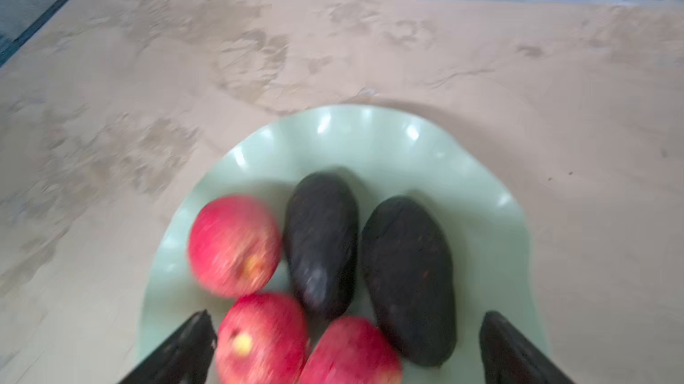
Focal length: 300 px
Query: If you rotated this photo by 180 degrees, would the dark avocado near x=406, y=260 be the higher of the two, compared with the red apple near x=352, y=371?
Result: No.
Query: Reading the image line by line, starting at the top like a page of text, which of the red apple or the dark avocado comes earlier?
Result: The dark avocado.
